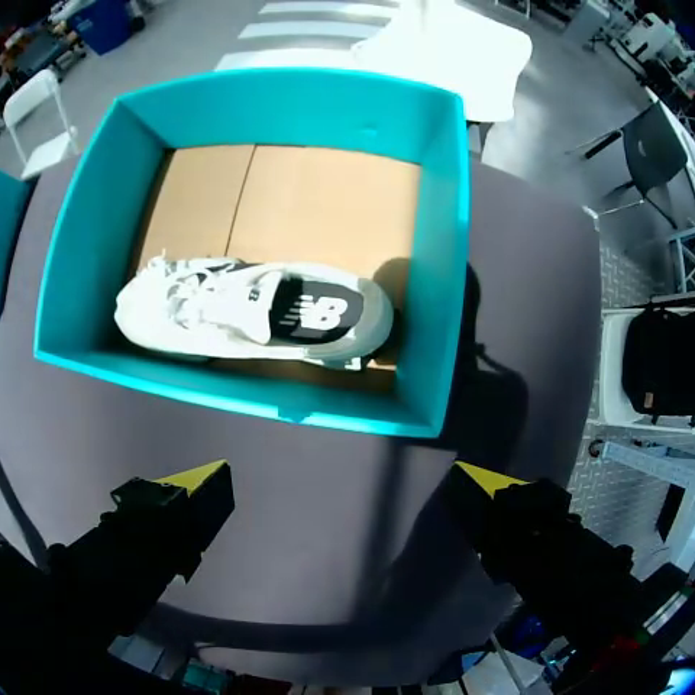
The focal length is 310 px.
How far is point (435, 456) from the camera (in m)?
0.336
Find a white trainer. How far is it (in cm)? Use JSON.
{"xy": [249, 310], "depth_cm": 21.3}
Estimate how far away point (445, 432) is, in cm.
33.6
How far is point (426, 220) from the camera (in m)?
0.276
